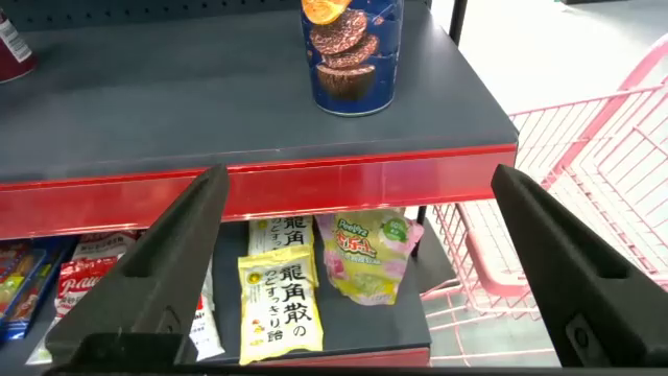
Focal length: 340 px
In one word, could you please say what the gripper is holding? Nothing
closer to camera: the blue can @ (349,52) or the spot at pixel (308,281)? The blue can @ (349,52).
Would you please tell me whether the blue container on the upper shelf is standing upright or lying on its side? Standing upright
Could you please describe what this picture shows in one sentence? A gripper's two dark jaws are in front of a store-style shelf with red edging, holding a blue can on the upper level and bagged sweets or snacks below, with a pink wire cart at the right.
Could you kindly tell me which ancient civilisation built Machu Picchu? Machu Picchu was built by the Inca civilisation in the fifteenth century.
